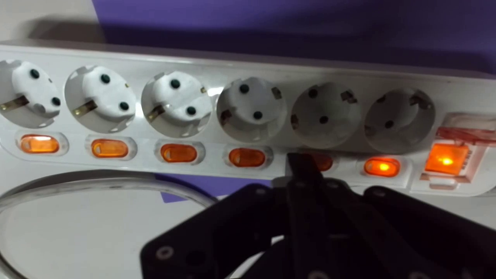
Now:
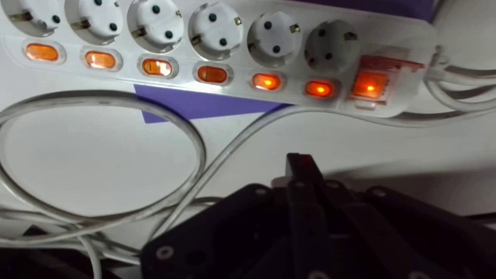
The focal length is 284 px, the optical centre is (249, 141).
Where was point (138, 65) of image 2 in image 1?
[156, 152]
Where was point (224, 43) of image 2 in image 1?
[258, 116]
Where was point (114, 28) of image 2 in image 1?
[125, 107]
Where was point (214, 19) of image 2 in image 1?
[246, 90]
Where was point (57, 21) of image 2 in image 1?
[57, 103]
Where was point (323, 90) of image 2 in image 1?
[387, 168]
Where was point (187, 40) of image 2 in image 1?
[215, 121]
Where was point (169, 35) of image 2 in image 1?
[192, 111]
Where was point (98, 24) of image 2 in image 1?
[106, 104]
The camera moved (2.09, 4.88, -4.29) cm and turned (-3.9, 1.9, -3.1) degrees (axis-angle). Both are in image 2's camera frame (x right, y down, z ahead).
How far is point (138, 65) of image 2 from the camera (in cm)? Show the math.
Match in image 1: (156, 152)
Lens distortion: small
Corrected for the turn = (156, 152) rotated by (3.9, -1.9, 3.1) degrees = (145, 127)
Shift in y = 127 − 65 = 62 px
Pixels from centre = 127 − 141 = -14 px
Depth = (focal length × move down − pixels from centre × move ahead) ÷ shift = (284 × 4.88 − (-14) × (-4.29)) ÷ 62 = (1385.92 − 60.06) ÷ 62 = 1325.86 ÷ 62 = 21.4 cm
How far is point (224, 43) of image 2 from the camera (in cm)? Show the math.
Match in image 1: (258, 116)
Lens distortion: small
Corrected for the turn = (258, 116) rotated by (3.9, -1.9, 3.1) degrees = (250, 97)
Shift in y = 97 − 43 = 54 px
Pixels from centre = 97 − 141 = -44 px
Depth = (focal length × move down − pixels from centre × move ahead) ÷ shift = (284 × 4.88 − (-44) × (-4.29)) ÷ 54 = (1385.92 − 188.76) ÷ 54 = 1197.16 ÷ 54 = 22.2 cm
